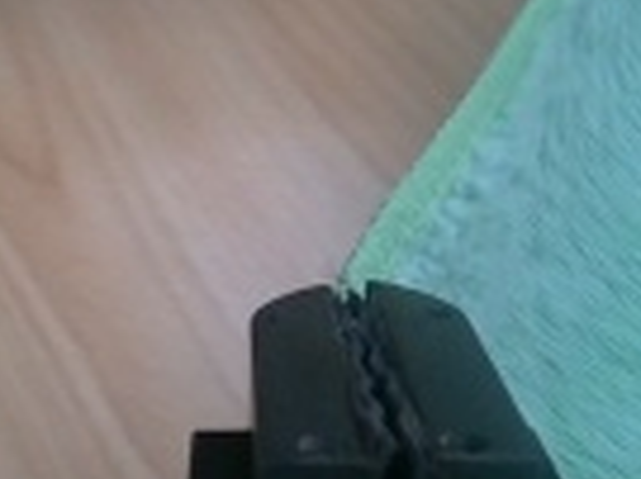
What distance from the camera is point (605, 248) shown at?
19.2 cm

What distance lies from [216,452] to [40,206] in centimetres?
12.1

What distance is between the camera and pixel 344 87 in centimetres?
21.6

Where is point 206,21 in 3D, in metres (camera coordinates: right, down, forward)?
(-0.025, -0.047, 0.226)

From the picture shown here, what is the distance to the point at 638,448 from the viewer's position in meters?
0.173

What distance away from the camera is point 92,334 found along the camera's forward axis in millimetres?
180

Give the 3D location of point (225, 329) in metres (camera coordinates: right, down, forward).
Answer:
(-0.017, 0.016, 0.182)

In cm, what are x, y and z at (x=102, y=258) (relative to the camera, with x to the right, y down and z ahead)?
(-4.1, 0.4, 19.0)

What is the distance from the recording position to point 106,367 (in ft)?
0.580

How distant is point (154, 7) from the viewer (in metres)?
0.228

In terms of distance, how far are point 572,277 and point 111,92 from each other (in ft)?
0.324

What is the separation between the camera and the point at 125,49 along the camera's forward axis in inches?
8.66

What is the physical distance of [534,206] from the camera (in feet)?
0.600

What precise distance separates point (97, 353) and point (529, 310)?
76 millimetres

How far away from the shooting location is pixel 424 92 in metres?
0.216
